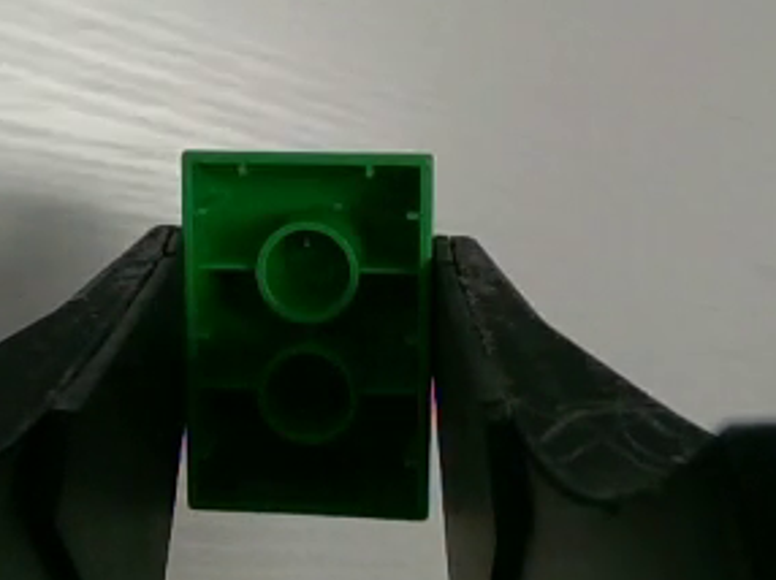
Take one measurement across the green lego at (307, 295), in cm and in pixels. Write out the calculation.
Physical size ~ 4.4 cm
Endpoints: (307, 155), (307, 513)
Size in pixels = 513 - 155 = 358 px
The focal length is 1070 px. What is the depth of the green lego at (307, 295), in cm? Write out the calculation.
Depth = focal length * physical size / size in pixels = 1070 * 4.4 / 358 = 13.2 cm
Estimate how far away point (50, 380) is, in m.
0.09
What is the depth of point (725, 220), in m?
0.30
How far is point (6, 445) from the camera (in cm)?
7.5
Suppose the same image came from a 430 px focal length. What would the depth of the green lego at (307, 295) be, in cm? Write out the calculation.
Depth = focal length * physical size / size in pixels = 430 * 4.4 / 358 = 5.3 cm
